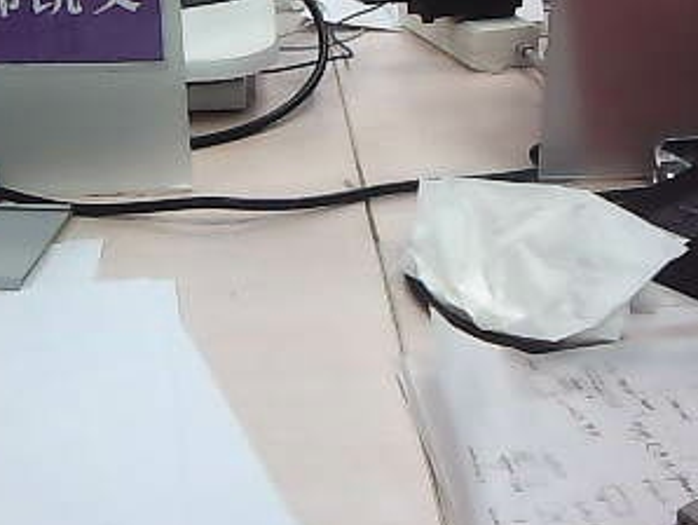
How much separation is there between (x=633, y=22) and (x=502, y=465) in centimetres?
30.5

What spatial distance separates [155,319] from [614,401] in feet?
0.671

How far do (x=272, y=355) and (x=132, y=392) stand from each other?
0.066 m

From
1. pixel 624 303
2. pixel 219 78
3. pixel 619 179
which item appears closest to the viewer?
pixel 624 303

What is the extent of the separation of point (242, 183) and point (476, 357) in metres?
0.235

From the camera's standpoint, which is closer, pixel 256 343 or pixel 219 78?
pixel 256 343

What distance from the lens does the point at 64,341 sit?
0.485 meters

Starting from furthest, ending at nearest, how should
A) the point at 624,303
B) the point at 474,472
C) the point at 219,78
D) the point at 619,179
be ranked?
the point at 219,78, the point at 619,179, the point at 624,303, the point at 474,472

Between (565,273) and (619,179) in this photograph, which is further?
(619,179)

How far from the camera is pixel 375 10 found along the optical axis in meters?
1.007

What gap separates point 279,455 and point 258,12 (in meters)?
0.471

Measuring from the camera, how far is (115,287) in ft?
1.744

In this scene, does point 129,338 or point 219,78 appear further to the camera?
point 219,78

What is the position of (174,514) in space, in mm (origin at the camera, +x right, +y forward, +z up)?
(-62, 383, -89)

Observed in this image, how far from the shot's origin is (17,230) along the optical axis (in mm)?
579

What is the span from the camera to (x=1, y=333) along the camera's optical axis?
0.490m

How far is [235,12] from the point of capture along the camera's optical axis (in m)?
0.804

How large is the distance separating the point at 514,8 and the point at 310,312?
456mm

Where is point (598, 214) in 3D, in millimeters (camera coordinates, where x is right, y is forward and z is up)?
(110, 493, 22)

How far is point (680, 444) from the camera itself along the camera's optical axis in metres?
0.428

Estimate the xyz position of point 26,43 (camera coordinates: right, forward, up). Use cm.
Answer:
(-18.3, 58.3, 12.4)

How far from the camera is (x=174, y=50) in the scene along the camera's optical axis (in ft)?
1.947

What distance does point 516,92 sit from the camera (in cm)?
80.7
